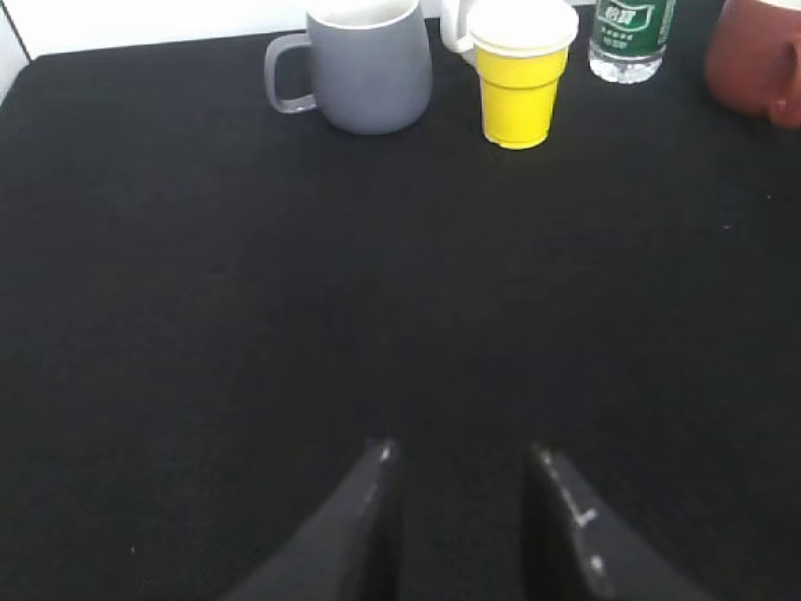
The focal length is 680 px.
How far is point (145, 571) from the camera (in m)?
0.28
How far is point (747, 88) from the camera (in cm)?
48.8
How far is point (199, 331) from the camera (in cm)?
37.1
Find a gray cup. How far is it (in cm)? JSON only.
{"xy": [369, 63], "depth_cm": 45.2}
